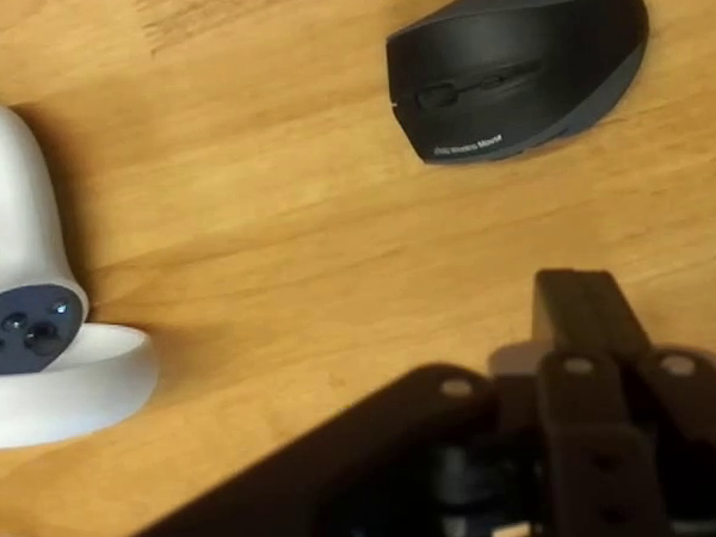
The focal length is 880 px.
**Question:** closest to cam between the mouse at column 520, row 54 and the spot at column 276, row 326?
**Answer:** The mouse at column 520, row 54.

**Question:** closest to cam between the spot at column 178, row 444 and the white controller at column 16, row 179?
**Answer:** The white controller at column 16, row 179.

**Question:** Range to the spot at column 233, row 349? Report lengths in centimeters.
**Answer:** 40.4 cm.

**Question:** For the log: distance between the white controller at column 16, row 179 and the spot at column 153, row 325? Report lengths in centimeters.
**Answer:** 8.9 cm.

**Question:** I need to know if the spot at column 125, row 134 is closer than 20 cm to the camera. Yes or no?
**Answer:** No.

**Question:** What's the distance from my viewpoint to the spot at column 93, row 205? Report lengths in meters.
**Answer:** 0.386 m.

